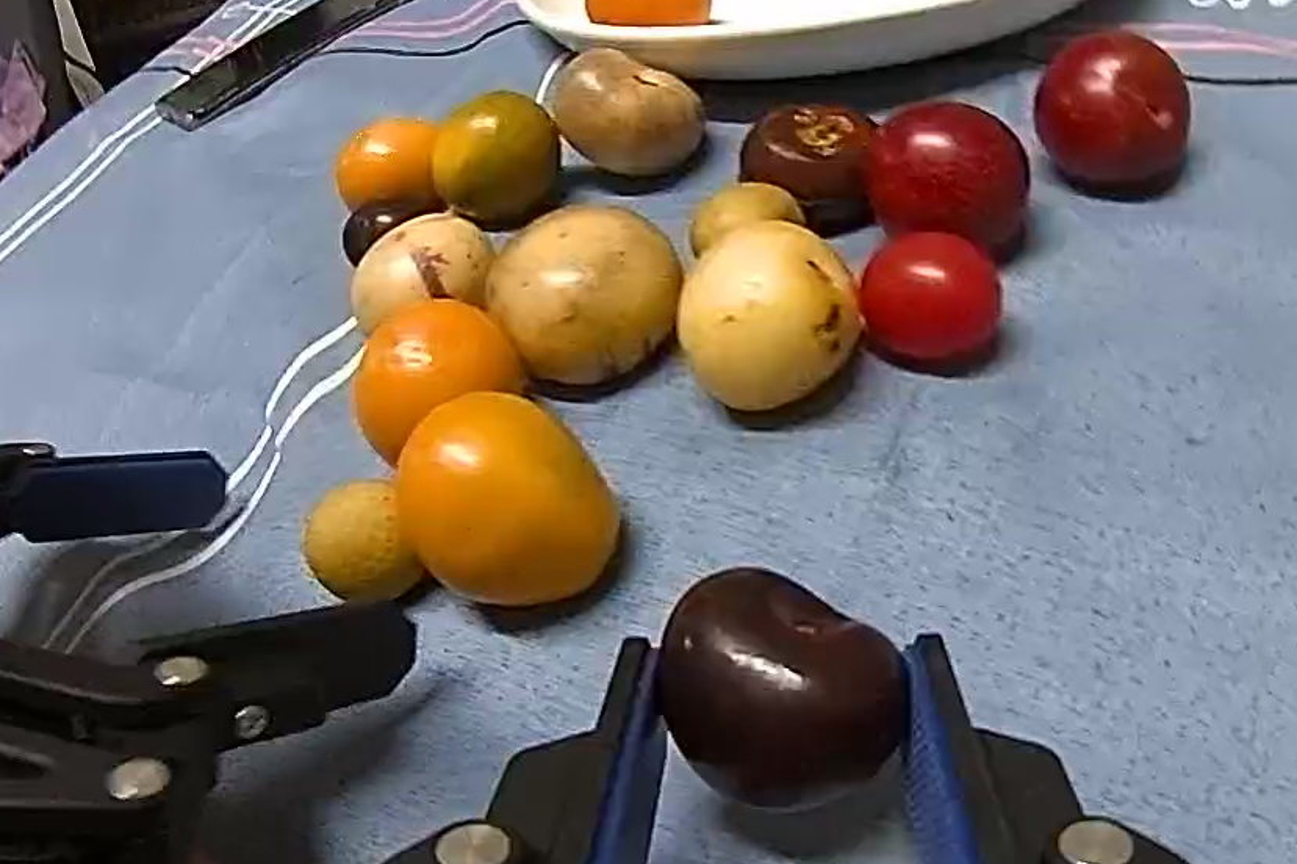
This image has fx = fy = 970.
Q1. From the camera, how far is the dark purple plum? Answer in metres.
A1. Approx. 0.102 metres

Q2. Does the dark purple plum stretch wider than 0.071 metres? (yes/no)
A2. No

